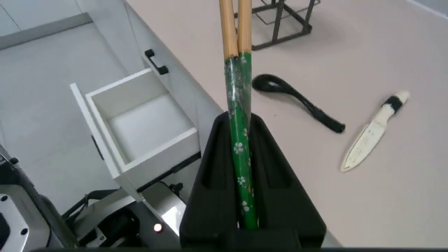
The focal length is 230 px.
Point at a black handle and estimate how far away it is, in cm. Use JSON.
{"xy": [162, 70], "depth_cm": 59.7}
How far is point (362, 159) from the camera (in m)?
0.318
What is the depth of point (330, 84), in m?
0.409
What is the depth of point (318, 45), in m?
0.472
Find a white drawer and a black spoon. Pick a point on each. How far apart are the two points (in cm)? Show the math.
White drawer: at (143, 130), depth ≈ 83.2 cm
Black spoon: at (267, 82), depth ≈ 37.9 cm
Gap in the image plane ≈ 36.9 cm
Depth gap = 83.2 - 37.9 = 45.3 cm
Total distance = sqrt(gap in the image plane^2 + depth gap^2) = sqrt(36.9^2 + 45.3^2) = 58.4 cm
